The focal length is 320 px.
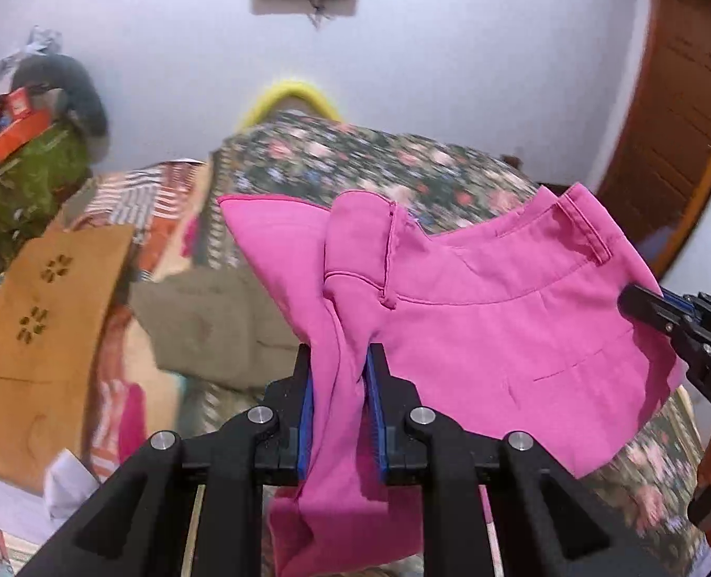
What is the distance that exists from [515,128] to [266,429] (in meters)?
1.904

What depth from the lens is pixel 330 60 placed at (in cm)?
106.6

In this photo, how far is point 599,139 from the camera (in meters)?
1.605

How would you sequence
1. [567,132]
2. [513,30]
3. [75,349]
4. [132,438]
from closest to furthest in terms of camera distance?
[132,438] < [75,349] < [513,30] < [567,132]

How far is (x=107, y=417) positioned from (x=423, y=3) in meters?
1.601

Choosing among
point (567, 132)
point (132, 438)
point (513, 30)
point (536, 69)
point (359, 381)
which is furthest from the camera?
point (567, 132)

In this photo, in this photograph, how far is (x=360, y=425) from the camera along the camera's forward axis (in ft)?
0.334

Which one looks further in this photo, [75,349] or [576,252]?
[75,349]

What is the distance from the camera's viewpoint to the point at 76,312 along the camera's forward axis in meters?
0.358

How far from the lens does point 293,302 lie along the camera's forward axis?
0.374 ft

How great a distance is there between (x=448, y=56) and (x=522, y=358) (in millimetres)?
1492

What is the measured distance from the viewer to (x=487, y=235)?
0.574ft

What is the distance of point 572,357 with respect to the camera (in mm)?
138

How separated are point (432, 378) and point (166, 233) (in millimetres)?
669

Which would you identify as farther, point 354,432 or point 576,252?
point 576,252

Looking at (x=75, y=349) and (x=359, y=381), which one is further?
(x=75, y=349)

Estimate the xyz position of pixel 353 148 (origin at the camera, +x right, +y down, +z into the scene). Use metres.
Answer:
(-0.003, -0.269, 0.581)

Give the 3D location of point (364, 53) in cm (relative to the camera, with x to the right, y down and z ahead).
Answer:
(4.6, -96.1, 106.8)

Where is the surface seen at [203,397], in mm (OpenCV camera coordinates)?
(-159, 118, 301)

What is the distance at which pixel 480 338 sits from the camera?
140 millimetres

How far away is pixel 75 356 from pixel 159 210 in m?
0.433

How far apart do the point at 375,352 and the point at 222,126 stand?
1.394m

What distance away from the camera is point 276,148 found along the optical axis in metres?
0.544
